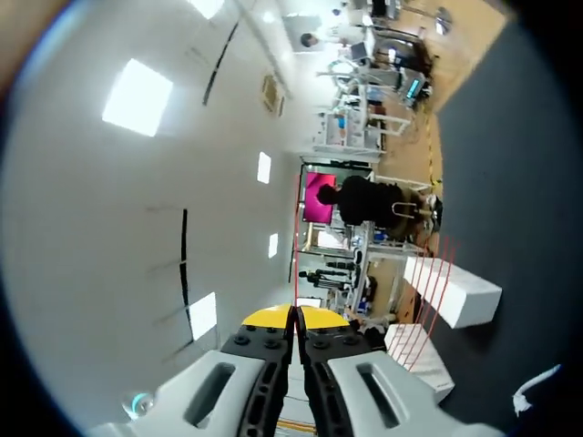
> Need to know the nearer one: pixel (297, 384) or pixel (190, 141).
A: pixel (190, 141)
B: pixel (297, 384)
A
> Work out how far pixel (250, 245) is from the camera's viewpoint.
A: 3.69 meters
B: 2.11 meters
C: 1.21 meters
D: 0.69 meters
A
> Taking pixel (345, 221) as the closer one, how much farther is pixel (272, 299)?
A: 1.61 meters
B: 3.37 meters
B
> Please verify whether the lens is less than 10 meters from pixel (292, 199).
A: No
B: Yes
B
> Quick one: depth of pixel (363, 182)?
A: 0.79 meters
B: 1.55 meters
B
